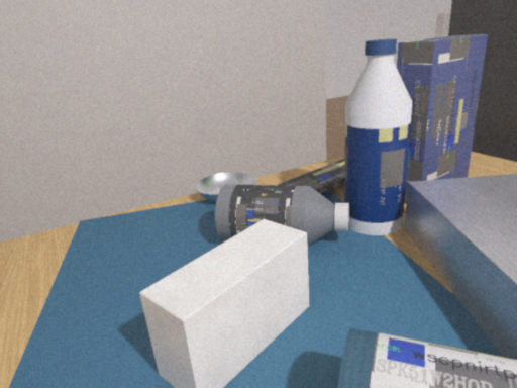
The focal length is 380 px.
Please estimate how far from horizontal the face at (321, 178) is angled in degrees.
10
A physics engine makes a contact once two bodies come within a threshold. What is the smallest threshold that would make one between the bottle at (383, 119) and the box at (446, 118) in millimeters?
34
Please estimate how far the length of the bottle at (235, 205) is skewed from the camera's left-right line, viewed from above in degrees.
15
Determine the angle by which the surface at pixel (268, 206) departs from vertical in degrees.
41
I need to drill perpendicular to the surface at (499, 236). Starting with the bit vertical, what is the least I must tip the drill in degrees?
0
